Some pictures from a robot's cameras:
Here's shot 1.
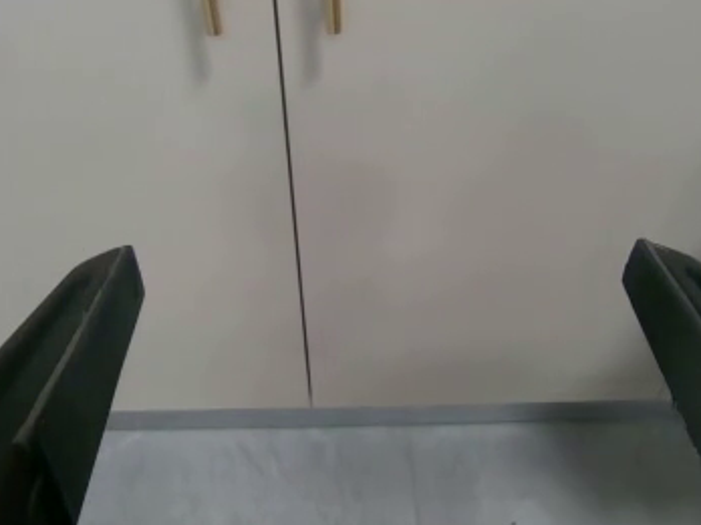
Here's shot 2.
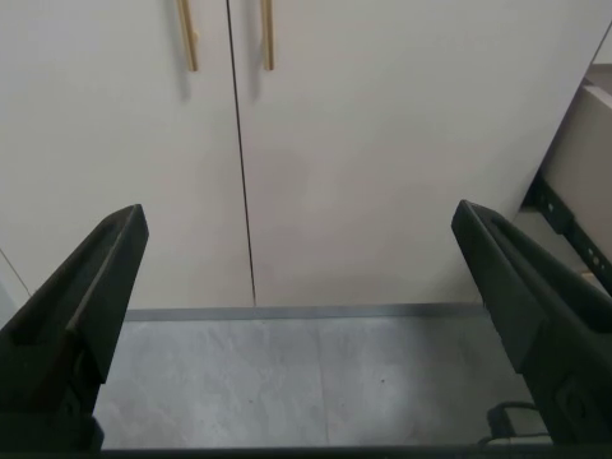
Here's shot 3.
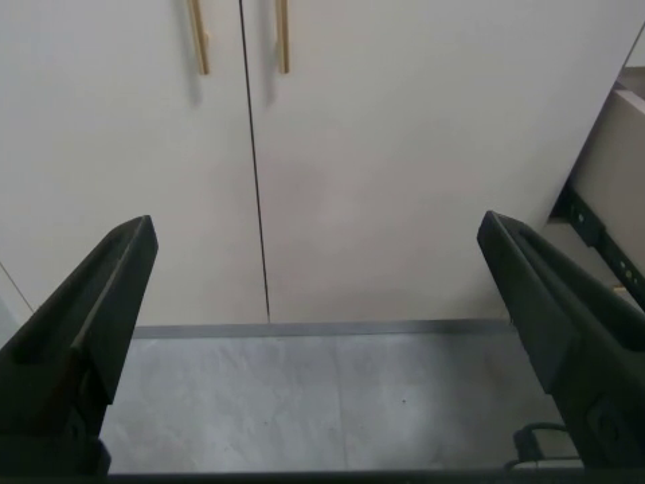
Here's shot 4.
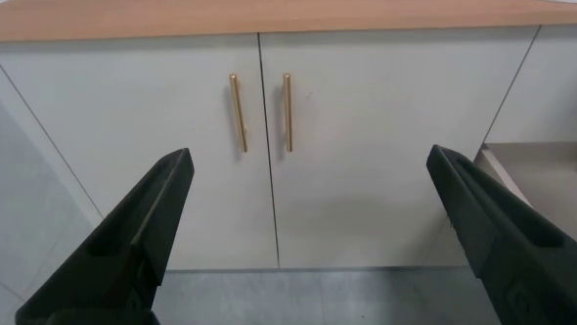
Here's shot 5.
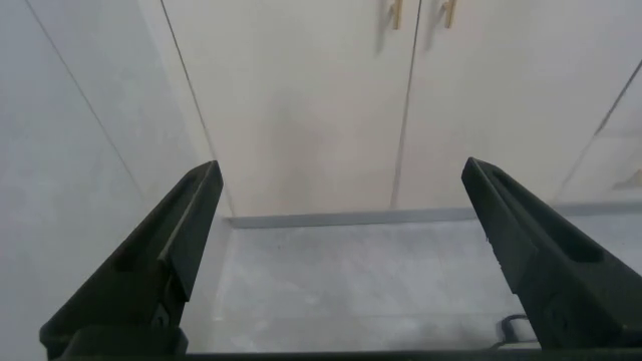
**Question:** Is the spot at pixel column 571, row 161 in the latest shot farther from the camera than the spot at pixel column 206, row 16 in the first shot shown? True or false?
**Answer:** True.

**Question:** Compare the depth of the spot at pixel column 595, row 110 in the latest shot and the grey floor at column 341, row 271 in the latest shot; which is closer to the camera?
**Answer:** The spot at pixel column 595, row 110 in the latest shot.

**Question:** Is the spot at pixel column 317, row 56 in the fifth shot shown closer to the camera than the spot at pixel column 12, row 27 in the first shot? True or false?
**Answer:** False.

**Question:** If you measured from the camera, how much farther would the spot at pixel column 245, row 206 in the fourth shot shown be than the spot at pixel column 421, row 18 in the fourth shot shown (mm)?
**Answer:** 277 millimetres.

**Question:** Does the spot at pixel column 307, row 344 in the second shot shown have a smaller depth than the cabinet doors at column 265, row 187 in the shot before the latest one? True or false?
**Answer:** False.

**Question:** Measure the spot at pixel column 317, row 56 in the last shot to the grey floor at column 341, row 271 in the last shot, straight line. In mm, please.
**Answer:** 524 millimetres.

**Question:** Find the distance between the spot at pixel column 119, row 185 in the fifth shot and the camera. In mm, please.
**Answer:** 457 millimetres.

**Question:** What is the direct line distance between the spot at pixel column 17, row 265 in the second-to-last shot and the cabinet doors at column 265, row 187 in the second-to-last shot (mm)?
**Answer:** 466 millimetres.

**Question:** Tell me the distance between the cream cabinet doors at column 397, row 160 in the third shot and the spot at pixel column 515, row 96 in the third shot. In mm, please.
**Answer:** 145 millimetres.

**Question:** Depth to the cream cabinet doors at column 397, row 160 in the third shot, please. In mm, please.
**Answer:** 551 millimetres.

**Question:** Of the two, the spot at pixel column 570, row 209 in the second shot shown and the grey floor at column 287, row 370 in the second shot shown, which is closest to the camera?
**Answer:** The spot at pixel column 570, row 209 in the second shot shown.

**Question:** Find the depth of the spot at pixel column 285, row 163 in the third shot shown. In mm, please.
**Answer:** 540 millimetres.

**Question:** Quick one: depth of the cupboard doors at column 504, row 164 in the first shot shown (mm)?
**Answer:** 549 millimetres.

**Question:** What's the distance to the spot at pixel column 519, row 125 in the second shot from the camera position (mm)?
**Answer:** 543 millimetres.

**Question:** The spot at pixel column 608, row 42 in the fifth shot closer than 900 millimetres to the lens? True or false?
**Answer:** True.

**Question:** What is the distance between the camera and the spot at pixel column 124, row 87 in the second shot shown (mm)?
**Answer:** 463 millimetres.

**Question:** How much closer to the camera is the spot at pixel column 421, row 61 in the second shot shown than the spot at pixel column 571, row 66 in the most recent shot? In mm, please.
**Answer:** 109 millimetres.

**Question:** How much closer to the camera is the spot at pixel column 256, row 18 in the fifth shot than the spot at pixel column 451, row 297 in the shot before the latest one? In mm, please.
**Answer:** 399 millimetres.

